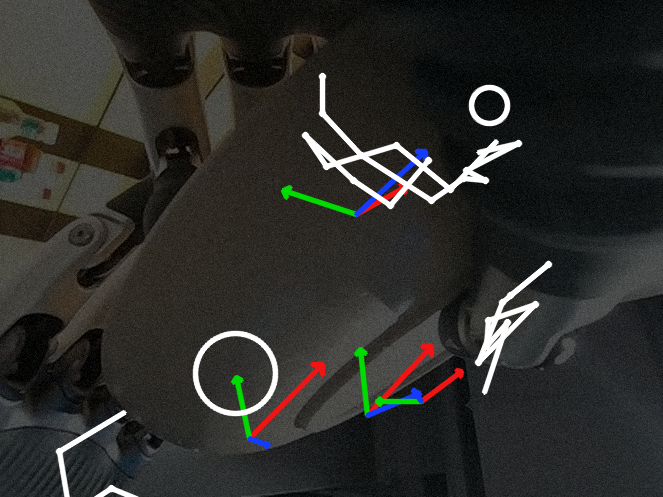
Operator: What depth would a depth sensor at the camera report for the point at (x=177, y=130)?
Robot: 13.0 centimeters
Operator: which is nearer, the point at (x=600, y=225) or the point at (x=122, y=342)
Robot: the point at (x=600, y=225)
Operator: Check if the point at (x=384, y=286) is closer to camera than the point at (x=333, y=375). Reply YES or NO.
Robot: YES
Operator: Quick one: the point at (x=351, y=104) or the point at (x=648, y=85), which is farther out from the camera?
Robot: the point at (x=351, y=104)
